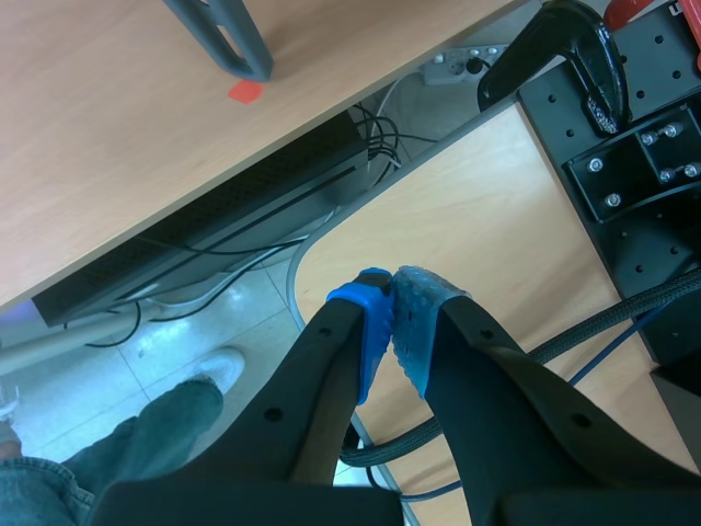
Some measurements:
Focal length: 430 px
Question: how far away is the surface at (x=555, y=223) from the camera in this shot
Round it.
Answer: 34 cm

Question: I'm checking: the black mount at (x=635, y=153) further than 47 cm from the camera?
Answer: no

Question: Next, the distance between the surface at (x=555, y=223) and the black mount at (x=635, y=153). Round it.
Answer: 7 cm

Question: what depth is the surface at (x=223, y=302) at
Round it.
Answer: 106 cm

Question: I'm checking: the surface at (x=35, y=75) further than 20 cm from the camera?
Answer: yes

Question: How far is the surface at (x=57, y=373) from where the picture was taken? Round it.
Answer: 108 cm

